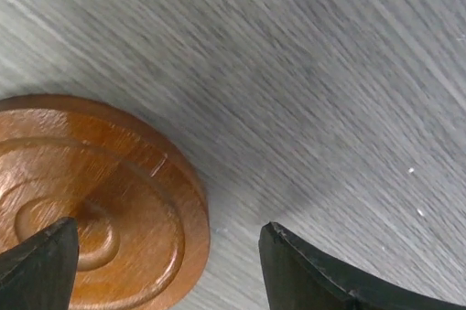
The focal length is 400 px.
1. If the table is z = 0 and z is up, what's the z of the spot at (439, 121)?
~0 mm
